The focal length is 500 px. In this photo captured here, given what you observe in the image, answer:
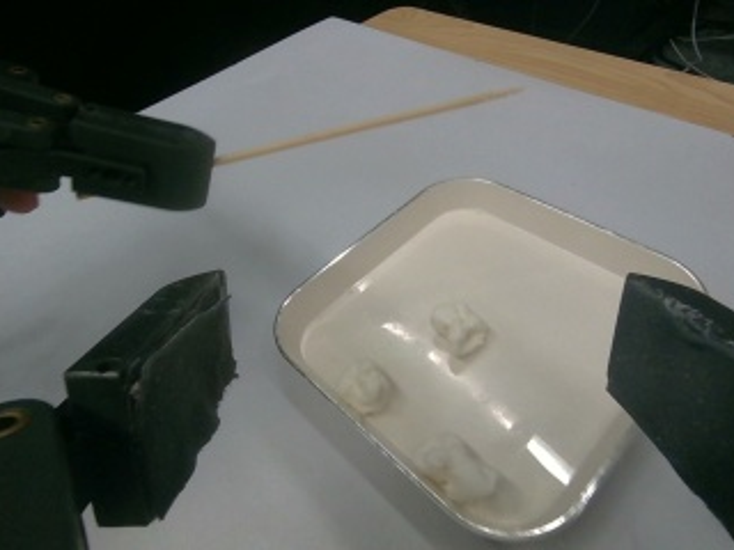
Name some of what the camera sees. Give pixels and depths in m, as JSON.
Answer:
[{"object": "skewer", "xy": [368, 122], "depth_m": 0.378}, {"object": "tray", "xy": [345, 280], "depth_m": 0.260}]

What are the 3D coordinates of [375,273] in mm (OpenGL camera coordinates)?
(4, 1, -268)

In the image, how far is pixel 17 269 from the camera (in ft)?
1.062

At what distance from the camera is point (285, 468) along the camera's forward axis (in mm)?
205

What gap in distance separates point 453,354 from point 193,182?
13.4 centimetres

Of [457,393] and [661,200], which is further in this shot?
[661,200]

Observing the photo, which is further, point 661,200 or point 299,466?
point 661,200

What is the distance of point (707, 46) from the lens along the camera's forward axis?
1.480 meters

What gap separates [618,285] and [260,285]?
184 millimetres

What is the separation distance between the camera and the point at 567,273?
0.246m

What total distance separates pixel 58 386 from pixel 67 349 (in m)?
0.023

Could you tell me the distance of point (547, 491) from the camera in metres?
0.180

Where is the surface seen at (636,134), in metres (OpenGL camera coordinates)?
(0.173, 0.090, -0.316)

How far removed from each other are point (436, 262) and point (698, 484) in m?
0.197

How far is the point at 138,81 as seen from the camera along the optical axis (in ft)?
1.825

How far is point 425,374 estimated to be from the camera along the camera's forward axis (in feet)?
0.725

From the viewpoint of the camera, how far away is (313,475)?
20.1 cm

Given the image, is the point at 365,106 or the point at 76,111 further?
the point at 365,106
